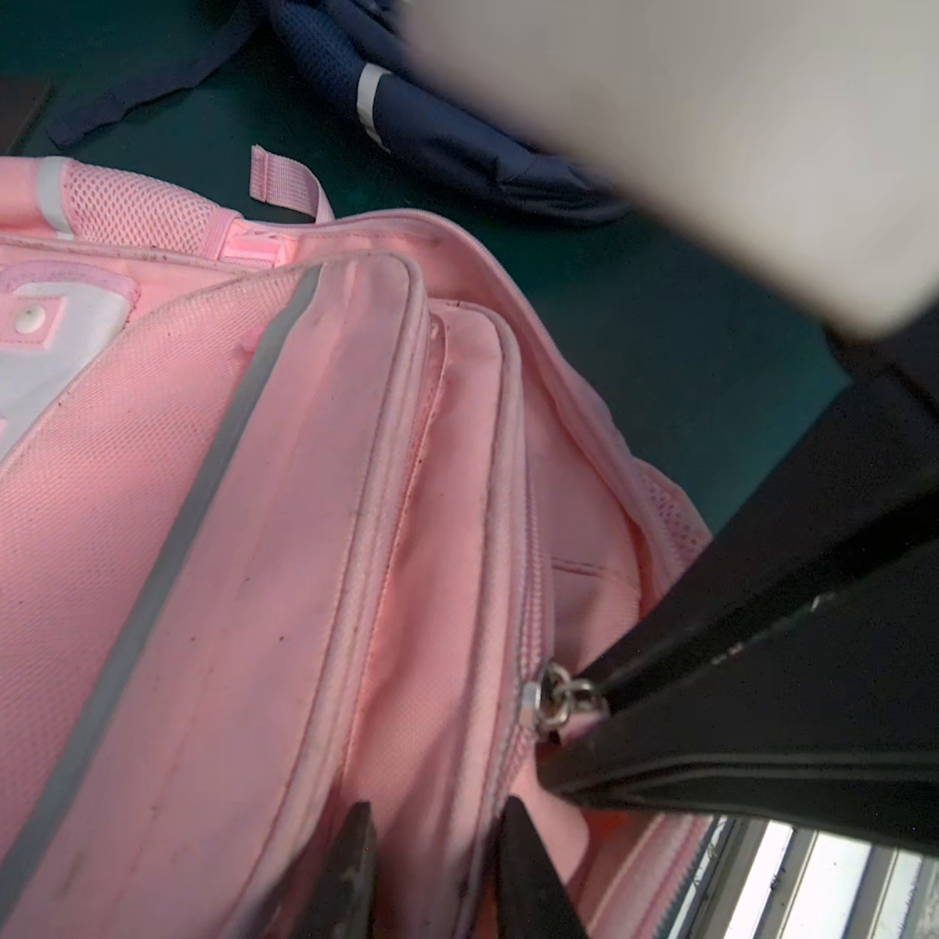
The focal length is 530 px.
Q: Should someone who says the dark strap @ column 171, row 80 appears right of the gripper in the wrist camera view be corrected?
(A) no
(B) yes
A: (B)
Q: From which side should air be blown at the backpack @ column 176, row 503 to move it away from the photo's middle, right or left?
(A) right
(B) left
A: (A)
